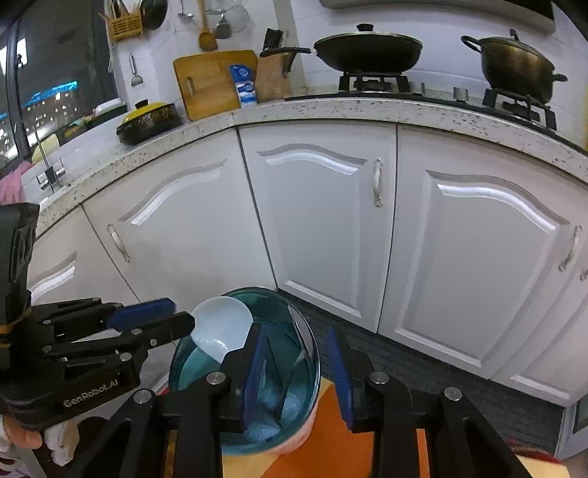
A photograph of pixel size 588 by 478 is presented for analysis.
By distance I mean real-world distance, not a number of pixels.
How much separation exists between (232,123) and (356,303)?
65.9 centimetres

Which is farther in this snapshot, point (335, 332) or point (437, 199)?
point (437, 199)

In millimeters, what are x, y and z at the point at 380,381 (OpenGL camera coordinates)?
(30, -47, -70)

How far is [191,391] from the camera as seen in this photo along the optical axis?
0.066 meters

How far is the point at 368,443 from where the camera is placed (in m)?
0.179

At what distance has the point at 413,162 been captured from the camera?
421 millimetres

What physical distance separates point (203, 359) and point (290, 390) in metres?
0.081

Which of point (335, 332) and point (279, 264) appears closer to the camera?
point (335, 332)

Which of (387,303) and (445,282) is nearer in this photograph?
(445,282)

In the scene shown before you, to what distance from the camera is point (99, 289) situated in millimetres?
447

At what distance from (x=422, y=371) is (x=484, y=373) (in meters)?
0.225

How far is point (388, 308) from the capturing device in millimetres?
677

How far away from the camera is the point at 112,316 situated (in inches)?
5.46

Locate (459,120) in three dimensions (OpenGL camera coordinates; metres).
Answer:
(0.266, 0.202, -0.303)

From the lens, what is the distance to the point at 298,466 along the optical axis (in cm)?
16.9

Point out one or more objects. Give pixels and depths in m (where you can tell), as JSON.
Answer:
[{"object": "speckled desk", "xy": [330, 108], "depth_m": 0.444}, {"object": "white spoon", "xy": [220, 328], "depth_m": 0.186}, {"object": "lidded pot", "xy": [514, 64]}, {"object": "wok", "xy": [366, 51]}]

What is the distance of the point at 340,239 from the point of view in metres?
0.657

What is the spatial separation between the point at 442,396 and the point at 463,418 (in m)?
0.012
